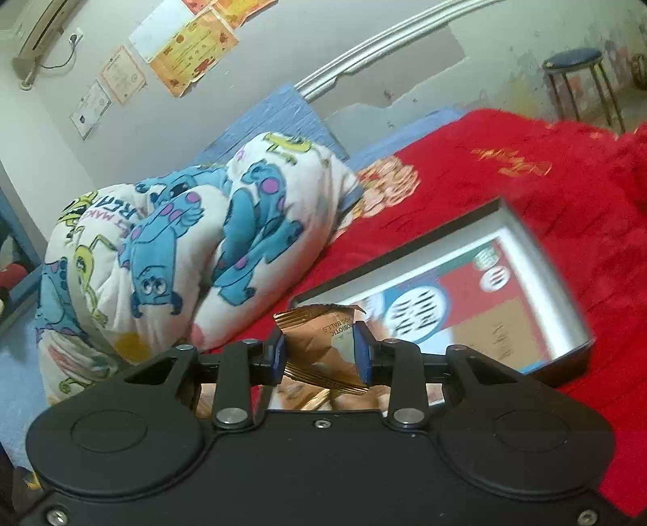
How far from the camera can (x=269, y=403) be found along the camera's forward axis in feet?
1.05

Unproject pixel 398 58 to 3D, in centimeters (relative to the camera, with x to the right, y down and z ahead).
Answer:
(31.6, -81.3, 103.1)

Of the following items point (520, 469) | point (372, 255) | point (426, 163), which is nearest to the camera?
point (520, 469)

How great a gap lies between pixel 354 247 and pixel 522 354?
0.37m

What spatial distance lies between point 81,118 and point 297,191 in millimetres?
1487

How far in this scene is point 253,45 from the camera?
1.01 m

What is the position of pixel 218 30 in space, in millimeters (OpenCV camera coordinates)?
(-441, -959, 969)

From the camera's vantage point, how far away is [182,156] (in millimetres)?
1237

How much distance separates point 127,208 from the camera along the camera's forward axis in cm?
65.0

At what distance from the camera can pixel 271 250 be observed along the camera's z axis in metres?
0.52

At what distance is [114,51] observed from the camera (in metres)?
0.95

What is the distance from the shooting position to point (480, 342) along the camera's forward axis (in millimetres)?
234

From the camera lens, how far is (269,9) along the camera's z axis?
938 millimetres

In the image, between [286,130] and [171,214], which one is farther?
[286,130]

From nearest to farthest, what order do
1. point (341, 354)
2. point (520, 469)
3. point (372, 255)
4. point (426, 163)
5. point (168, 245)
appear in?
point (520, 469), point (341, 354), point (372, 255), point (168, 245), point (426, 163)

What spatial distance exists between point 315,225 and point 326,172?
14.3 cm

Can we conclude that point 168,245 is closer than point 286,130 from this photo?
Yes

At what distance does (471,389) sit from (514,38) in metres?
1.60

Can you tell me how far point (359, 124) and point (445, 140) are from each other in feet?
2.01

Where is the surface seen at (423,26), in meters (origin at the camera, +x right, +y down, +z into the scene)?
(0.429, -0.965, 0.952)

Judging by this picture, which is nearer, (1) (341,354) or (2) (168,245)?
(1) (341,354)

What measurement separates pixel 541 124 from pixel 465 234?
1.235 ft

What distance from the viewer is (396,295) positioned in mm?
355
